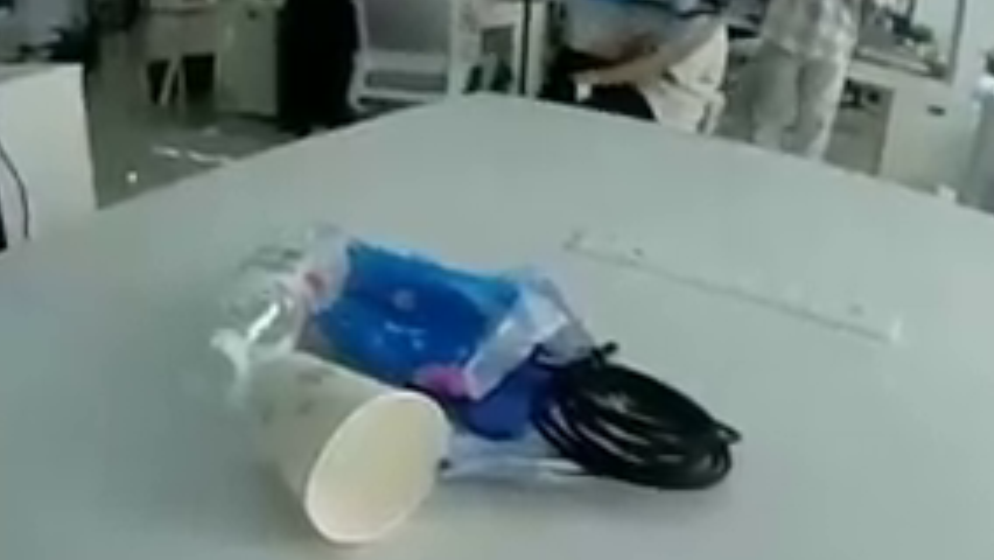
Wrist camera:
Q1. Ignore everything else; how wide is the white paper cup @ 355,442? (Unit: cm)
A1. I'd say 8.7 cm.

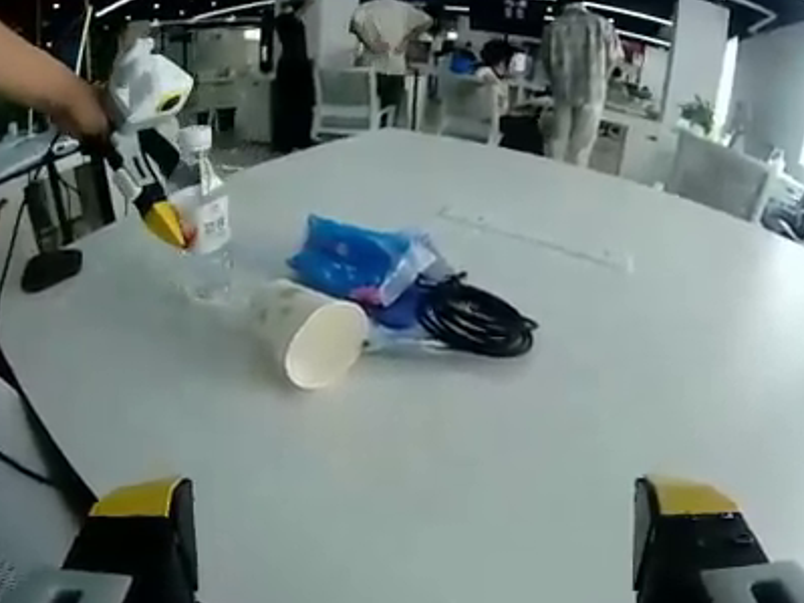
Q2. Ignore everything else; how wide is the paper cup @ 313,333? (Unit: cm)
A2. I'd say 9.2 cm.

